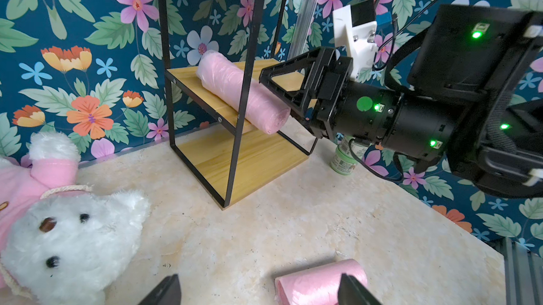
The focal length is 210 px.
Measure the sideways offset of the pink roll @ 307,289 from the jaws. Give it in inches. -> right by 2.4 inches
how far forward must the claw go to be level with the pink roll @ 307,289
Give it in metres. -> 0.123 metres
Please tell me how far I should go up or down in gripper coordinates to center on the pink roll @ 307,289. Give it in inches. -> down by 7.1 inches
